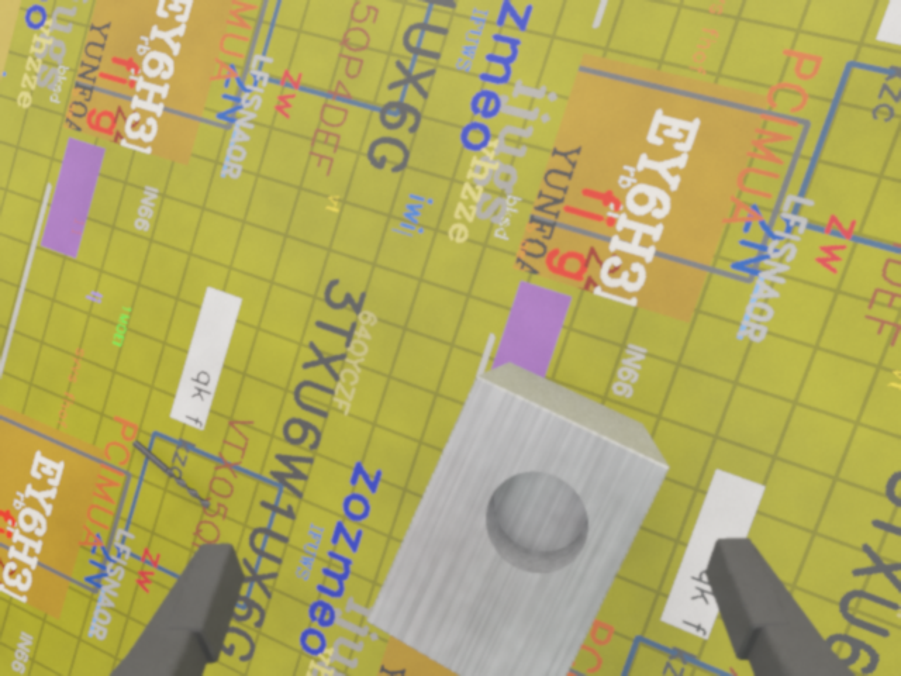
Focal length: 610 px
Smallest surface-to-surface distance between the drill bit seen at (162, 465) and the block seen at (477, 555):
10.3 cm
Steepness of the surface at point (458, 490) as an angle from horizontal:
0°
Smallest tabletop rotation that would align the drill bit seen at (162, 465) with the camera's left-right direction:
35°
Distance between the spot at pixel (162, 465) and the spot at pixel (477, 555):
17.7 cm
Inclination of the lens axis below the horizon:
78°
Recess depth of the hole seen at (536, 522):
1.7 cm
